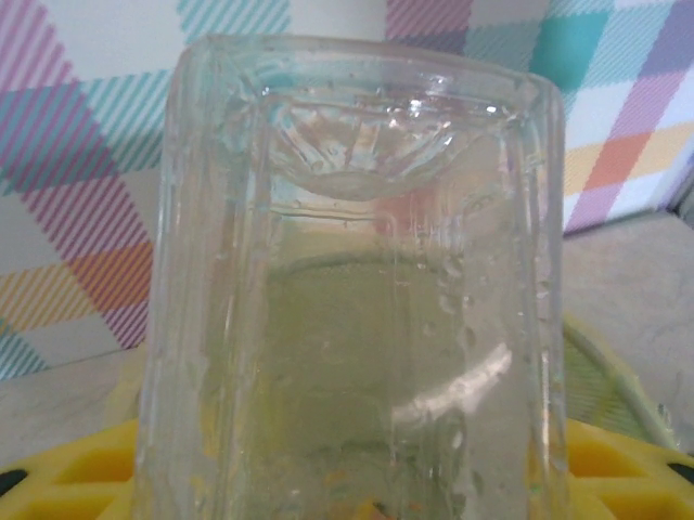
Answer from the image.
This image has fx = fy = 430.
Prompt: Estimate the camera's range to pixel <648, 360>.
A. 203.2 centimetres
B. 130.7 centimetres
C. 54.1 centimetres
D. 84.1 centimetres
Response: C

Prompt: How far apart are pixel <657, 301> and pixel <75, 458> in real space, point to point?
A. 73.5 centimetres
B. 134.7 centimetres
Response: A

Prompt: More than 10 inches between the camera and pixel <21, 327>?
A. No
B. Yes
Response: B

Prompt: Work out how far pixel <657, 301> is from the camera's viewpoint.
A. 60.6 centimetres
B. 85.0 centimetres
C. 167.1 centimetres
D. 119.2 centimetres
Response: A

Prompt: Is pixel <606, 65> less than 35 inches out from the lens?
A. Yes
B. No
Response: A

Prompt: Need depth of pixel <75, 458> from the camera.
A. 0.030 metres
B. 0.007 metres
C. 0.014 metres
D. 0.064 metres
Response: D

